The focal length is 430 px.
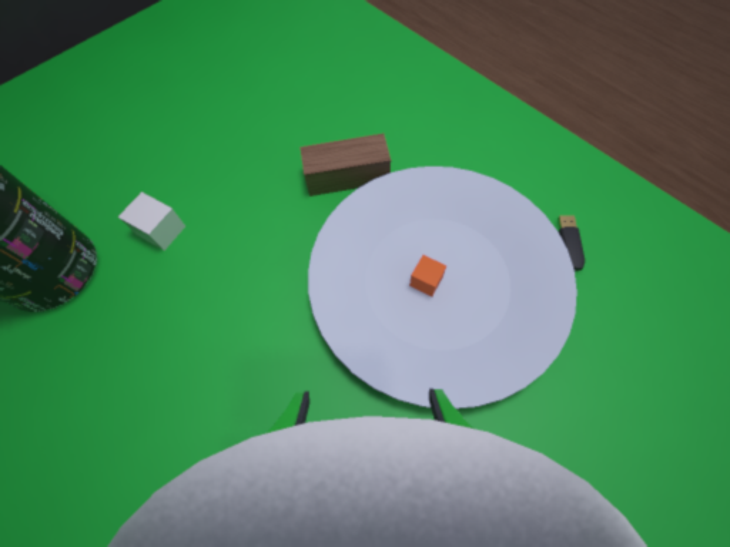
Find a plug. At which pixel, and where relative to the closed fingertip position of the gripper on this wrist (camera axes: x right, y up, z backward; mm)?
[572, 241], offset (160, 60, -210)

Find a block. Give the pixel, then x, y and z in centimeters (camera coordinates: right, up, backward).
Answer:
(427, 275), at (4.5, -0.2, -31.0)

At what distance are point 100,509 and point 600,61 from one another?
5.969ft

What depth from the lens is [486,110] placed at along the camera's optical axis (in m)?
0.409

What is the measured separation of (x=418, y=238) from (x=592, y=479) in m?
0.202

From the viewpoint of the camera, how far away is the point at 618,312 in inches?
12.52

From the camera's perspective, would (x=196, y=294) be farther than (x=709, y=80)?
No

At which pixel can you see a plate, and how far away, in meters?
(475, 304), 0.320 meters

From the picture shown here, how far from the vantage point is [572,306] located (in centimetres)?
30.1

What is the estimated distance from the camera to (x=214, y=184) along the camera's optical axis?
0.381 m

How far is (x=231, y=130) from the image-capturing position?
1.339 ft

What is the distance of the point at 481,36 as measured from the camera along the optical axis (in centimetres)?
158.4

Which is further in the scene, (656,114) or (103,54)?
(656,114)

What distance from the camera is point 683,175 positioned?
1287 millimetres

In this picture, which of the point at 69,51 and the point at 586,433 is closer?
the point at 586,433

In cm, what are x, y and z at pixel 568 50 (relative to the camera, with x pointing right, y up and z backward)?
(72.7, 79.8, -153.7)

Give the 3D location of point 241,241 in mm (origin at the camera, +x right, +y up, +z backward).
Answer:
(-102, 27, -355)

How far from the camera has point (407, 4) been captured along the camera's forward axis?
65.98 inches

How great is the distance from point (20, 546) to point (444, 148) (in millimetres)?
420

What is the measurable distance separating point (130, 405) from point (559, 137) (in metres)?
0.414
